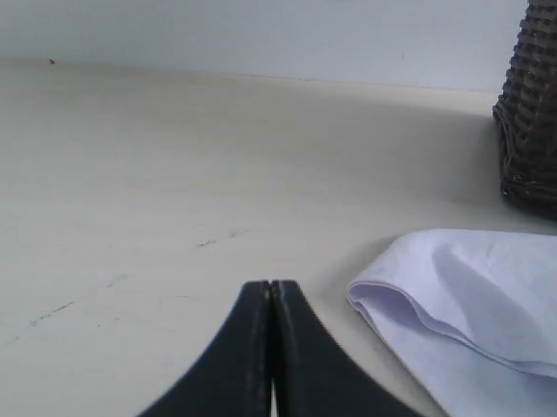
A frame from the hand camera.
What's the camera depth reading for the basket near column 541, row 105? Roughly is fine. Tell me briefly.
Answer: From the viewpoint of this photo, the basket near column 541, row 105 is 42 cm away.
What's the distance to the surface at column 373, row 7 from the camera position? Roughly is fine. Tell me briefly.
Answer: The surface at column 373, row 7 has a depth from the camera of 62 cm.
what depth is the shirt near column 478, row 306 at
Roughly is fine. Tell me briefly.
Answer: The shirt near column 478, row 306 has a depth from the camera of 34 cm.
